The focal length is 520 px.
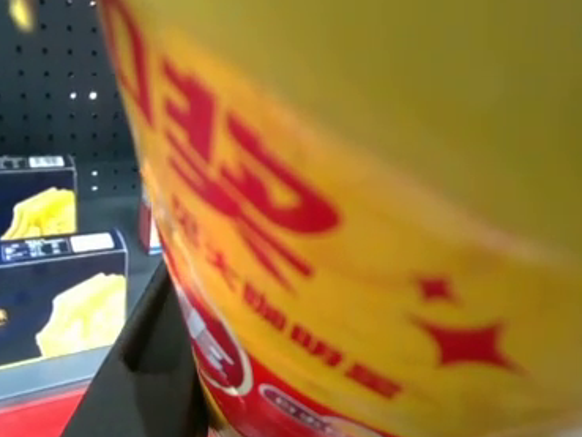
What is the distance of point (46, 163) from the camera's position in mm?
487

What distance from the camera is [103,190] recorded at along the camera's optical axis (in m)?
0.61

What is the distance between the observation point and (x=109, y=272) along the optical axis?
1.338 ft

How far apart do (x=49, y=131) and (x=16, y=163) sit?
0.10 meters

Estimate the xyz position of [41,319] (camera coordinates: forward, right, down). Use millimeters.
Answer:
(400, -194, 78)

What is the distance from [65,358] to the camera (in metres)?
0.43

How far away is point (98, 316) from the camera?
1.394 feet

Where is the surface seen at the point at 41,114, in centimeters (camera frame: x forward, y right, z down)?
(55.2, -26.4, -11.0)

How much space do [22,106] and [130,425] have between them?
0.55 m

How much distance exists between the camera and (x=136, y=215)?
1.997 feet

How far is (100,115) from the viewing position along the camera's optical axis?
0.58 meters

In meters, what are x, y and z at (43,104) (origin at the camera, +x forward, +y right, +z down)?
(0.548, -0.261, -0.119)

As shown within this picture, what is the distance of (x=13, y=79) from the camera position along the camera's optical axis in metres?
0.52

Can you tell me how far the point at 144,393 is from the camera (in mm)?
79
